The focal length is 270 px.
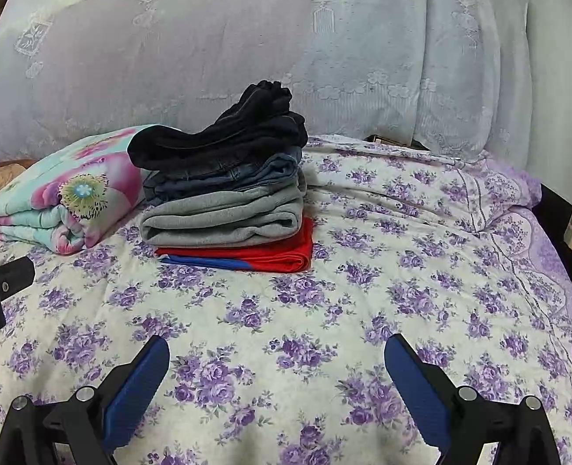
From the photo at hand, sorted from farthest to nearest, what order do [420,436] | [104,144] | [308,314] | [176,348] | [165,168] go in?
[104,144] → [165,168] → [308,314] → [176,348] → [420,436]

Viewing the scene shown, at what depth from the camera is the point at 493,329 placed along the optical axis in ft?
0.892

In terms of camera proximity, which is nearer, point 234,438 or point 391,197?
point 234,438

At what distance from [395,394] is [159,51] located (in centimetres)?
81.4

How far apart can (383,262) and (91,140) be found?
0.741 m

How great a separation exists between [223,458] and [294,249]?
0.271 metres

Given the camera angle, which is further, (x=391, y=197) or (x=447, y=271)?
(x=391, y=197)

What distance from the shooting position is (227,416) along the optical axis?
0.180 meters

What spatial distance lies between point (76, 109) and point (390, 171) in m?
0.880

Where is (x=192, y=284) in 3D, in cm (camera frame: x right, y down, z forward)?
(-11.6, 6.4, 31.7)

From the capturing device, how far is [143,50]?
51.1 centimetres

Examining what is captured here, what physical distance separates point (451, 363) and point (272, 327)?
0.206 meters

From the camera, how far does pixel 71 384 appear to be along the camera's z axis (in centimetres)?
17.0

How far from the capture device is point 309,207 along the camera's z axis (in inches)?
20.04

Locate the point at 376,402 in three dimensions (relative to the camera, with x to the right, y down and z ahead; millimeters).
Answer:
(83, 149, 196)

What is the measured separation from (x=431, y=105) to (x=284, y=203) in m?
0.479

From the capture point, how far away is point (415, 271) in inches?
14.59

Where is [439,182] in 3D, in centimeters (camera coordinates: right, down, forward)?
(34.8, -12.2, 53.9)

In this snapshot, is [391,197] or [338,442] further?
[391,197]

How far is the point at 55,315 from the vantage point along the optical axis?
0.224 metres

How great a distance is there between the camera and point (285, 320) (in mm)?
278

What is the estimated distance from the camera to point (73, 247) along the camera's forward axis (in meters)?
0.325

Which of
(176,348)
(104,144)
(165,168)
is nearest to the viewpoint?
(176,348)
